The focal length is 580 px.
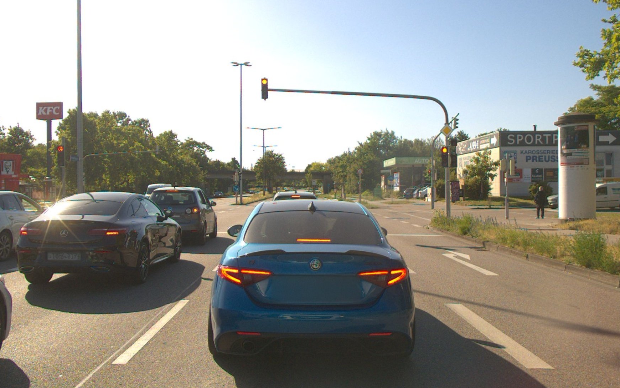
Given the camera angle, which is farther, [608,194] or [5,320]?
[608,194]

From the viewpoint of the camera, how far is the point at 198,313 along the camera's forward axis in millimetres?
7213

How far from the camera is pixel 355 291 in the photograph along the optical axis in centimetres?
455

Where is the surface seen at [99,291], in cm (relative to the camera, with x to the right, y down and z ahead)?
(-310, 136, 848)

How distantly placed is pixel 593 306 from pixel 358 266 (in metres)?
5.04

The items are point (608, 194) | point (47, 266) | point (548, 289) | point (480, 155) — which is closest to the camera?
point (47, 266)

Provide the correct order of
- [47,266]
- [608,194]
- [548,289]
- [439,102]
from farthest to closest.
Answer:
[608,194] → [439,102] → [548,289] → [47,266]

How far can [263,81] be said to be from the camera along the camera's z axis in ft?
79.7

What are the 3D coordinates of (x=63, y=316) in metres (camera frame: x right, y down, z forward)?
(-3.00, 1.42, 7.03)

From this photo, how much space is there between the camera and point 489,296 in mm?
8677

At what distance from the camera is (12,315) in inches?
204

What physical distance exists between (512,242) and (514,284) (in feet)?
19.2

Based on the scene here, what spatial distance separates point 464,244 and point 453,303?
384 inches

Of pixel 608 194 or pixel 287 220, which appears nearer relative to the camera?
pixel 287 220

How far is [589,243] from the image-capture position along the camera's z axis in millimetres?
11265

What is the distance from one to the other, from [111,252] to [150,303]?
1.26 m

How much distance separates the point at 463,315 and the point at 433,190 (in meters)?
54.2

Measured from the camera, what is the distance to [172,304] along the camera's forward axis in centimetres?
778

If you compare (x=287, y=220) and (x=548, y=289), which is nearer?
(x=287, y=220)

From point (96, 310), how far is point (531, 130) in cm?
5425

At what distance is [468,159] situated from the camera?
216 ft

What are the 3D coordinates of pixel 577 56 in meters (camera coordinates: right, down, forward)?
(11.93, -5.82, 25.54)

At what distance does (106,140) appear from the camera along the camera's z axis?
235ft
